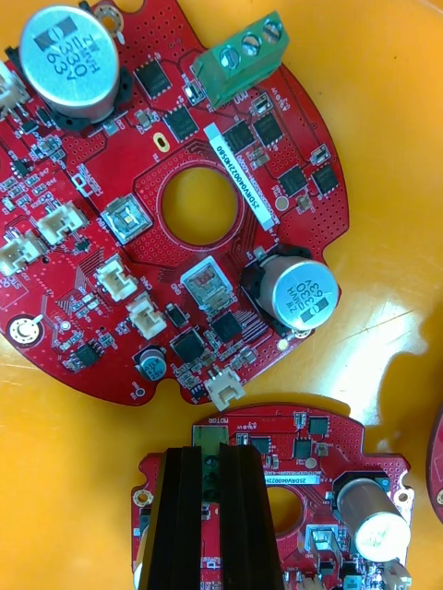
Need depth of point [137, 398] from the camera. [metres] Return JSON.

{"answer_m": 0.092}

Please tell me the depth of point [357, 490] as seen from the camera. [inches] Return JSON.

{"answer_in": 4.4}

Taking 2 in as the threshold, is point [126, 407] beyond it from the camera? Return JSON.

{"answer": true}

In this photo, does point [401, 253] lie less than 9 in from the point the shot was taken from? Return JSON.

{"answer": true}

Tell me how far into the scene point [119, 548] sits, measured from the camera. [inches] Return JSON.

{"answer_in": 4.9}

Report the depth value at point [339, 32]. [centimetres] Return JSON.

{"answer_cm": 8.5}

